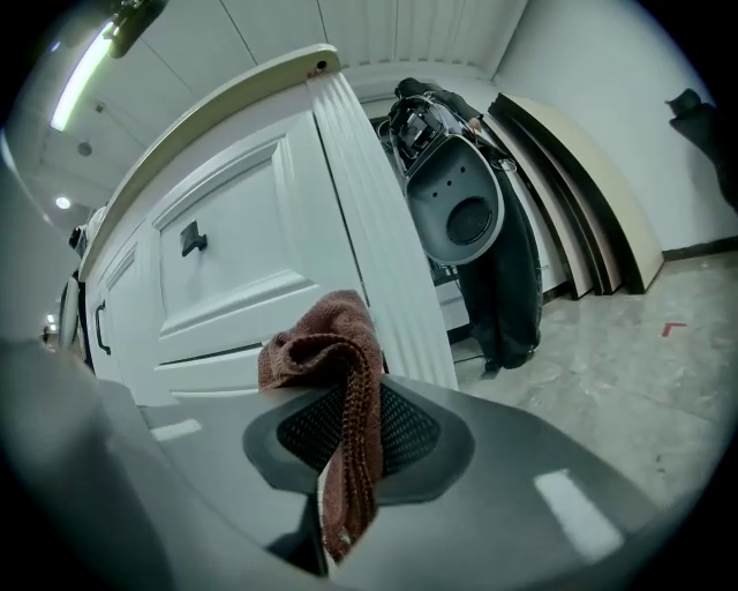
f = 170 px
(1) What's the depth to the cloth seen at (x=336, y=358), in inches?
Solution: 3.5 in.
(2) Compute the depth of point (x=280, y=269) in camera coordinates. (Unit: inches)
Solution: 5.3 in.
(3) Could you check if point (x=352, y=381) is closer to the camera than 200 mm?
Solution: Yes.
